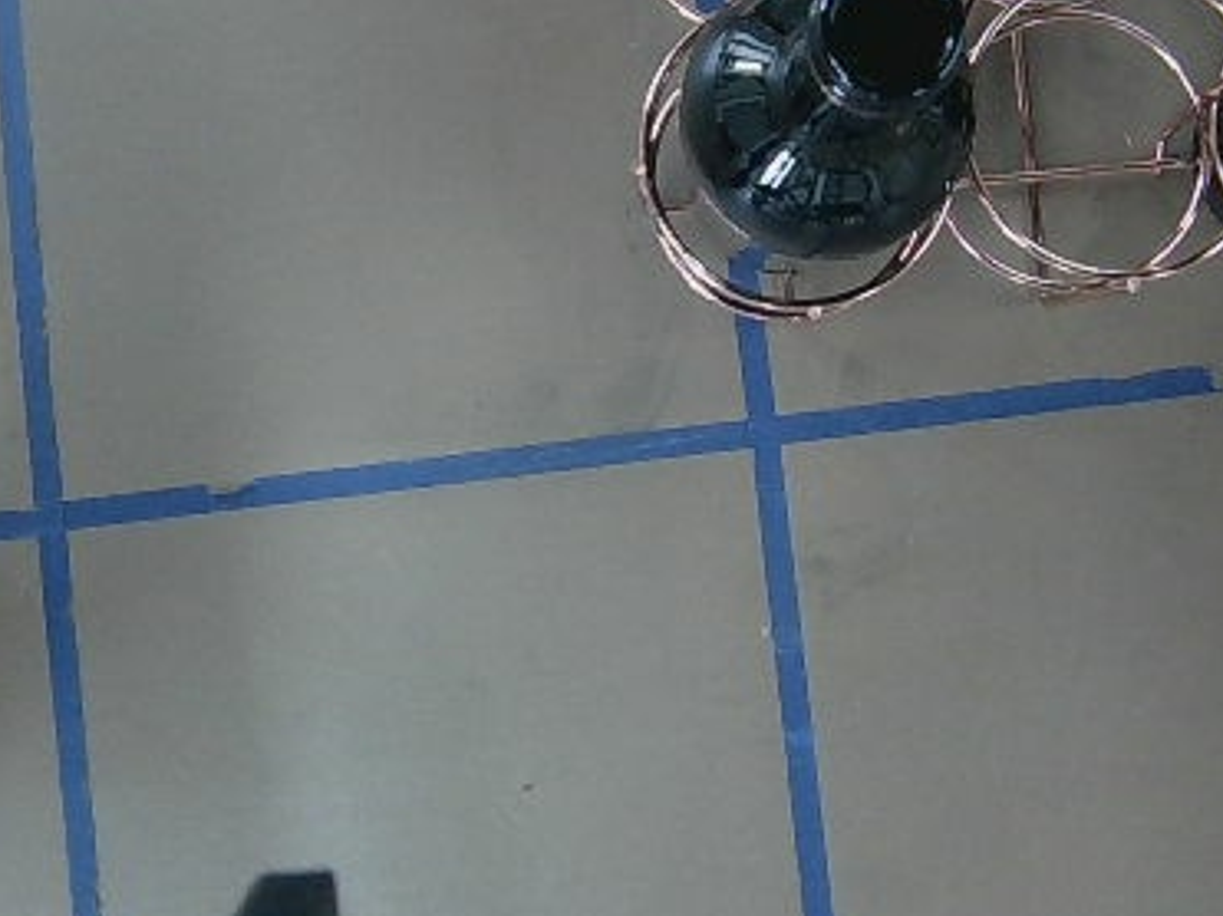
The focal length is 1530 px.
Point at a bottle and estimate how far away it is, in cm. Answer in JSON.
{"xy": [825, 84], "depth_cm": 27.6}
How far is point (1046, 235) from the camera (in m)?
0.53
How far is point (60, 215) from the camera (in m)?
0.53
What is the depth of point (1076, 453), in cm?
52.2
